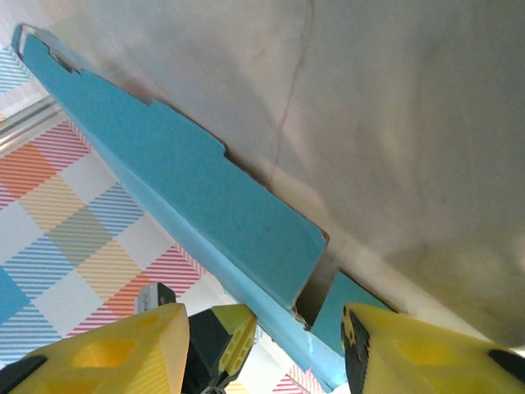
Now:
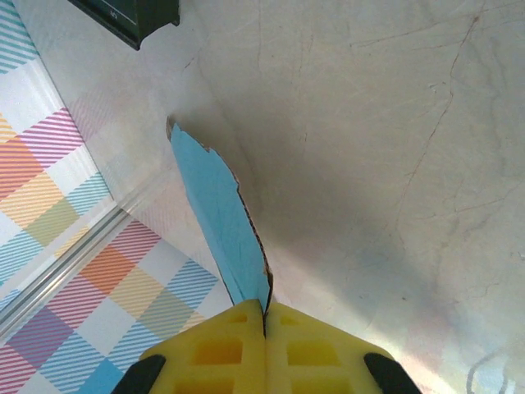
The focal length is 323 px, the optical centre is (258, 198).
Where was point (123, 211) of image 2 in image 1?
[50, 108]
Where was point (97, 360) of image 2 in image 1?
out of view
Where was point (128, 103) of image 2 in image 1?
out of view
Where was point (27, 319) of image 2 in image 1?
out of view
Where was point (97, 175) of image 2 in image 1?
[5, 51]
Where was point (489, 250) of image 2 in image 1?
hidden
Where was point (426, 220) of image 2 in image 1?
hidden
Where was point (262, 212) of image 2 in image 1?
hidden
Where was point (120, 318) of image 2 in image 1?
[27, 227]
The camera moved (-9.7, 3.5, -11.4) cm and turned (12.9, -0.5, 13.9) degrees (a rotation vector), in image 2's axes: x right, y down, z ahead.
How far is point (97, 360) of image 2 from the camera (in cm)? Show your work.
Match in image 1: out of view, so can't triangulate
Estimated depth ≈ 64.1 cm
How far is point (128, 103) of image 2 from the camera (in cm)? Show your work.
Match in image 1: out of view, so can't triangulate
Estimated depth ≈ 36.9 cm
